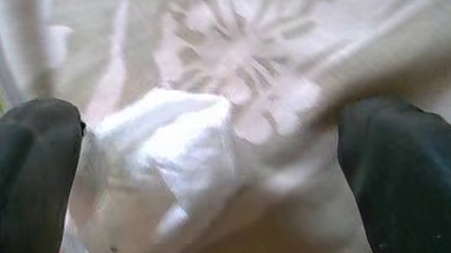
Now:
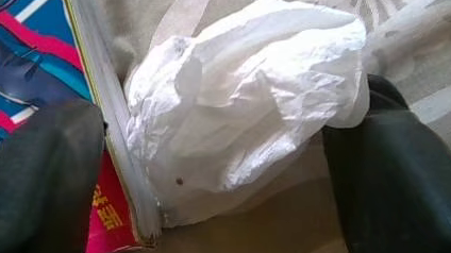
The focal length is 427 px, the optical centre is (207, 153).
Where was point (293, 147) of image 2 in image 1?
[189, 211]
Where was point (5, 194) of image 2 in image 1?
on the gripper
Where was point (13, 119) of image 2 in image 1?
out of view
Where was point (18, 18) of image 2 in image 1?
out of view
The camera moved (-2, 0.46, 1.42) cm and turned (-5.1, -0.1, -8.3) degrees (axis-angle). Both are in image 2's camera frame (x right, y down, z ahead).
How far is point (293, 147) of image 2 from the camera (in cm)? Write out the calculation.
Match in image 1: (189, 211)
Lens distortion: small
Corrected for the turn = (189, 211) rotated by (5.1, 0.1, 8.3) degrees = (184, 170)
Parallax in x = 184 - 293 = -109 px
Pixels from centre = 184 - 207 = -23 px
Depth = (focal length * move right - pixels from centre * move ahead) / parallax = (427 * (-2) - (-23) * 1.42) / (-109) = (-854 - (-32.66)) / (-109) = -821.34 / (-109) = 7.5 cm
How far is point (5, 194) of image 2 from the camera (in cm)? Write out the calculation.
Match in image 1: it moves with the camera, so can't triangulate
Depth ≈ 5.7 cm
